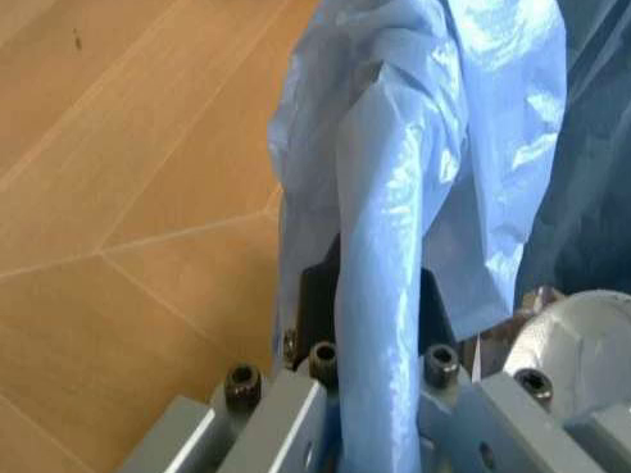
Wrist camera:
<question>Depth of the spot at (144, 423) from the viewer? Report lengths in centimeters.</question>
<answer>41.8 cm.</answer>
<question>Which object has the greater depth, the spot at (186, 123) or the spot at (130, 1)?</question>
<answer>The spot at (130, 1).</answer>
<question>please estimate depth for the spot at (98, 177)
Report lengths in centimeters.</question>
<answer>53.3 cm.</answer>
